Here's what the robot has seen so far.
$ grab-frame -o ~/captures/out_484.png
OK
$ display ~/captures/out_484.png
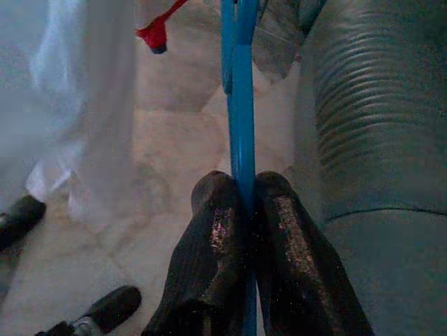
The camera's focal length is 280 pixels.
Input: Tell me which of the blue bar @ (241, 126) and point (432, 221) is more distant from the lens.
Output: Point (432, 221)
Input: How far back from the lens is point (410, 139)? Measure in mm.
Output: 408 millimeters
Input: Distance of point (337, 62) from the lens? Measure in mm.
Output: 533 millimeters
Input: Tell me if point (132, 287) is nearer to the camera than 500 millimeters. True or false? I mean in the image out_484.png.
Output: False
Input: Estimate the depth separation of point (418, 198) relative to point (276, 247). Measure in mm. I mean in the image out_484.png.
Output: 315 millimeters
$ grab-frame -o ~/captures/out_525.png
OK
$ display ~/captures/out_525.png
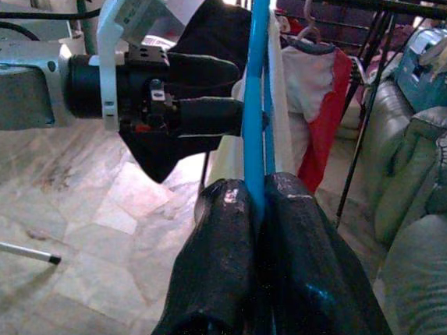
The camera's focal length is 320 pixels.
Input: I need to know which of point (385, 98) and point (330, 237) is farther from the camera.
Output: Point (385, 98)
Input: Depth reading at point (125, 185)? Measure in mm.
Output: 1244 millimeters
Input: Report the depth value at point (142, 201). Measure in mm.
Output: 1178 millimeters
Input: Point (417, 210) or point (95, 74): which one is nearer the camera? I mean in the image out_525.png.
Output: Point (95, 74)
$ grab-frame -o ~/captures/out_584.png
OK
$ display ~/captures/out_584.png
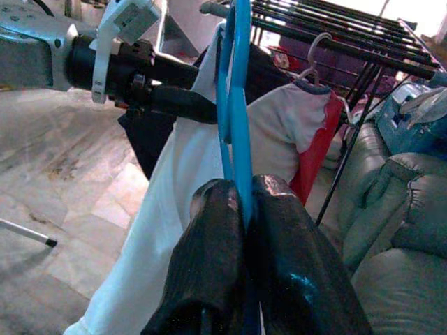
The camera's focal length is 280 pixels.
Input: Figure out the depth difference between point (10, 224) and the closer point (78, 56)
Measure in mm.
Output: 634 millimeters
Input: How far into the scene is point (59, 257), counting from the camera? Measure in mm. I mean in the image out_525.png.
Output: 947 millimeters
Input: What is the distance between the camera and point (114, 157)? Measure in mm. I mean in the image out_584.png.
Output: 1345 millimeters
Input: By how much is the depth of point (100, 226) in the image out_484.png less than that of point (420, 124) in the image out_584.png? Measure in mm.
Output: 289 millimeters
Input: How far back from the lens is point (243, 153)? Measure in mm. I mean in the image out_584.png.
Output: 86 millimeters
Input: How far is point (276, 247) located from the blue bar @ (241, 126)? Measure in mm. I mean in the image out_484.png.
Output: 40 millimeters
